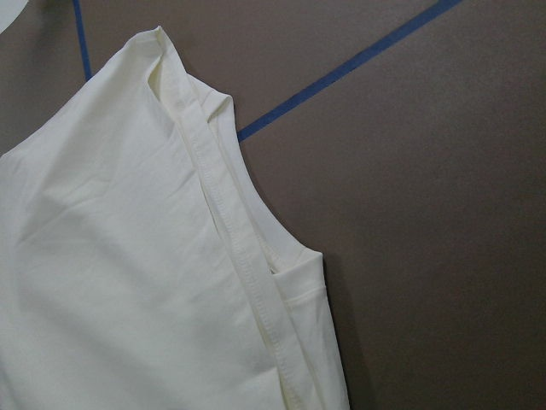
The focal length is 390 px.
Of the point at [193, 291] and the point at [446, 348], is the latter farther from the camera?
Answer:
no
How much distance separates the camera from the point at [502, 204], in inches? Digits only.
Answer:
9.0
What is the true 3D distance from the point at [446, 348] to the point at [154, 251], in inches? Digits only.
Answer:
9.2
